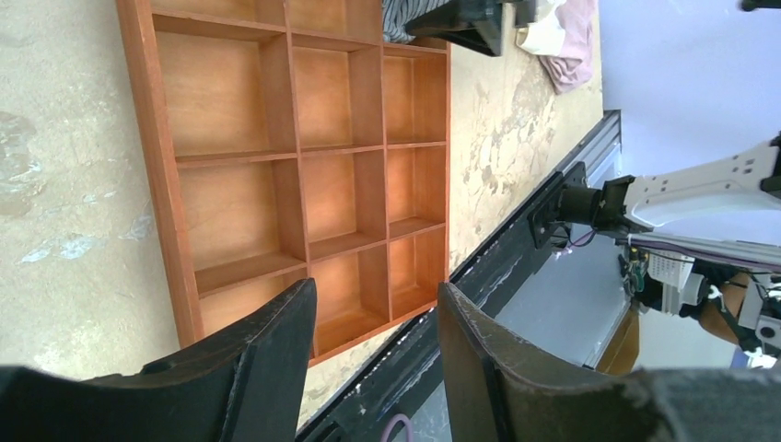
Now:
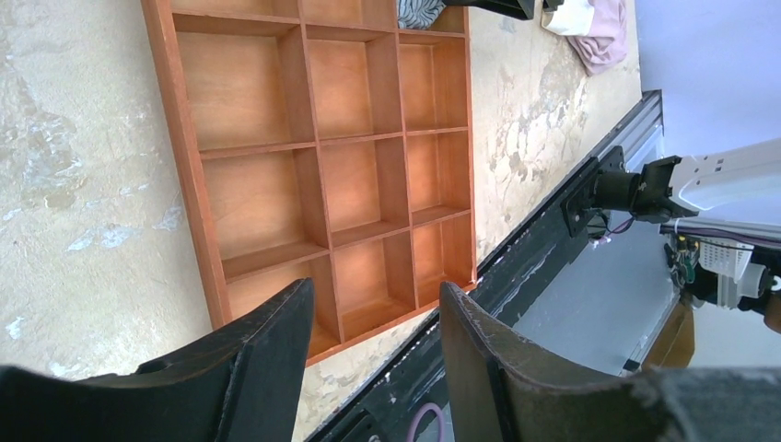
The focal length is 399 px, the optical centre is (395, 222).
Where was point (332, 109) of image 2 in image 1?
[313, 118]
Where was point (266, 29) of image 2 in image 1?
[249, 35]
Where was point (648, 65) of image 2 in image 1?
[610, 86]
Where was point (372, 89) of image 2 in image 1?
[353, 100]
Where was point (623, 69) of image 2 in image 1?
[588, 89]
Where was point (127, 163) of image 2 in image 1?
[93, 169]
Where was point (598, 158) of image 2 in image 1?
[562, 173]
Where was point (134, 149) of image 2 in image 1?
[102, 154]
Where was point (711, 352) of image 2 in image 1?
[654, 355]
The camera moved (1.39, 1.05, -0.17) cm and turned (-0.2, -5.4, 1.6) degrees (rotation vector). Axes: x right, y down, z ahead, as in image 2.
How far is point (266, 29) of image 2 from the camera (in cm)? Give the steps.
Match in image 1: (249, 35)
Lens distortion: small
Without the rotation = (249, 35) rotated by (0.2, 5.4, -1.6) degrees = (285, 42)
Shift in x = 285 - 266 = 19 px
Pixels from centre = 285 - 395 = -110 px
Depth = (focal length × move right - pixels from centre × move ahead) / shift = (399 × 1.39 - (-110) × (-0.17)) / 19 = (554.61 - 18.7) / 19 = 535.91 / 19 = 28.2 cm
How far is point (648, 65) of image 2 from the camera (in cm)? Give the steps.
Match in image 1: (610, 86)
Lens distortion: small
Without the rotation = (610, 86) rotated by (0.2, 5.4, -1.6) degrees = (657, 70)
Shift in x = 657 - 648 = 9 px, too small to triangulate
Estimated depth ≈ 77.0 cm
